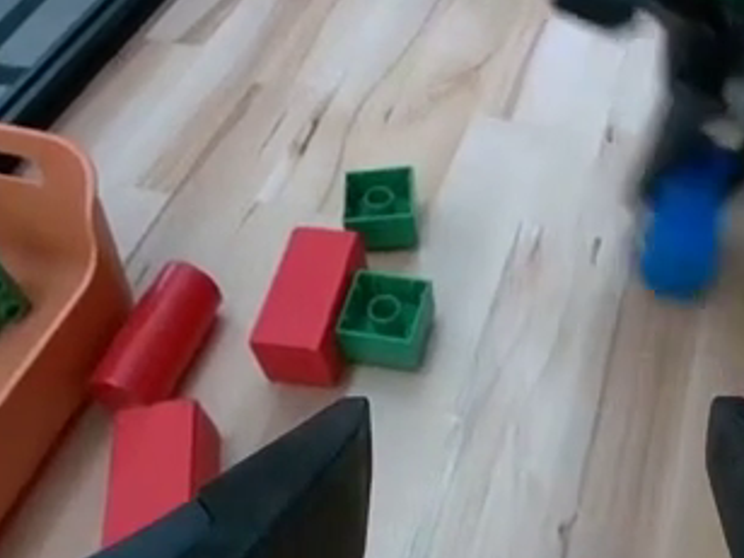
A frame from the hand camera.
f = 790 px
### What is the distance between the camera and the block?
Approximately 0.319 metres

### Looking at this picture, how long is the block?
Approximately 0.063 metres

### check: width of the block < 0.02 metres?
Nope

